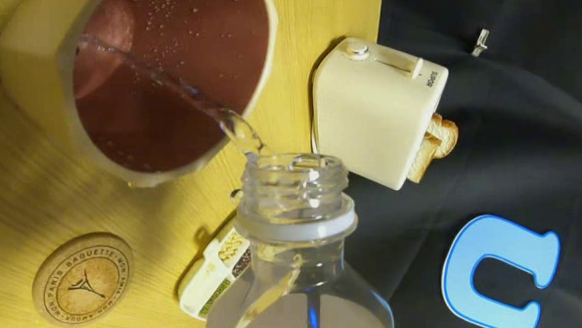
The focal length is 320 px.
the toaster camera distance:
0.374 m
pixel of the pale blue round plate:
not in view
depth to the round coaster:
0.186 m
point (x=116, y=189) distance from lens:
0.205 m
